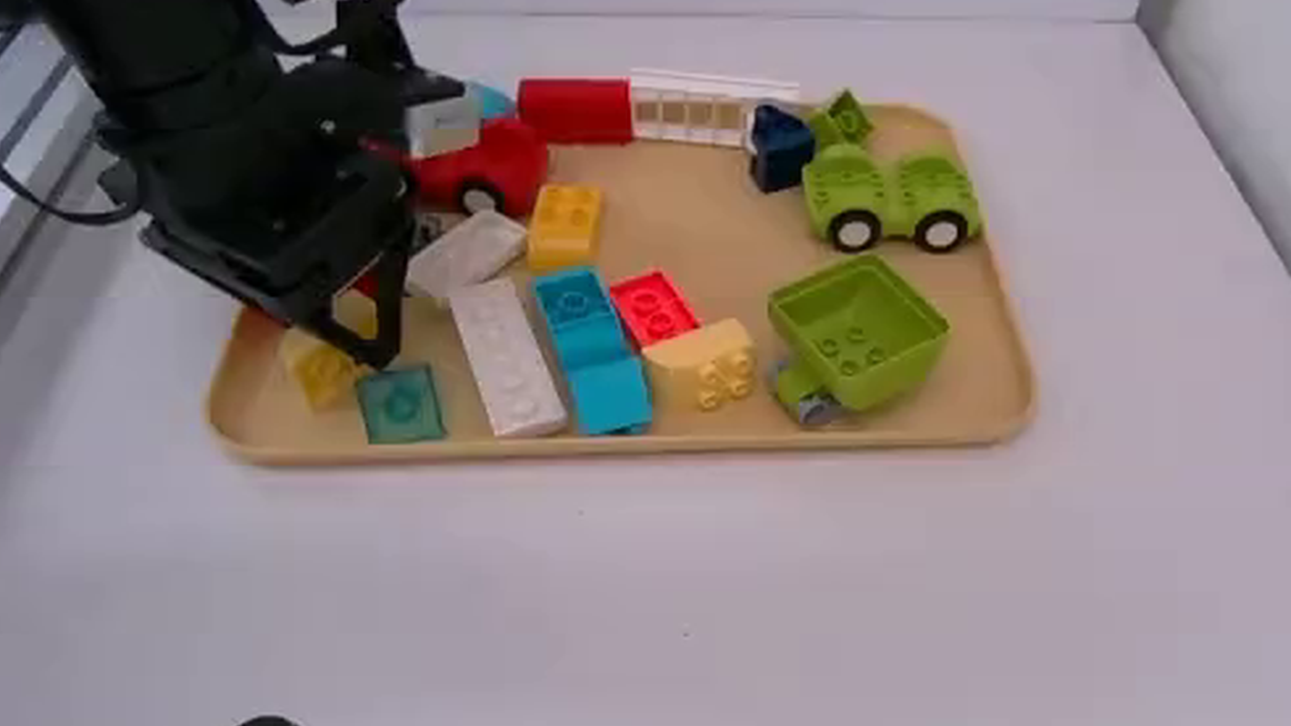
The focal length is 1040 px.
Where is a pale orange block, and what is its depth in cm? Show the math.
Pixel: (700, 364)
Edges: (657, 387), (755, 349)
Size in pixels = sqrt((755 - 657)^2 + (387 - 349)^2) = 105 px
Physical size: about 4.7 cm
Distance from the camera = focal length * physical size / size in pixels = 1040 * 4.7 / 105 = 46.6 cm
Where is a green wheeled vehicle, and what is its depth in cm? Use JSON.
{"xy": [897, 195], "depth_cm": 56.7}
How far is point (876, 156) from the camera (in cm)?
62.2
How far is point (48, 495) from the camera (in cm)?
42.9
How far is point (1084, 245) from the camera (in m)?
0.59
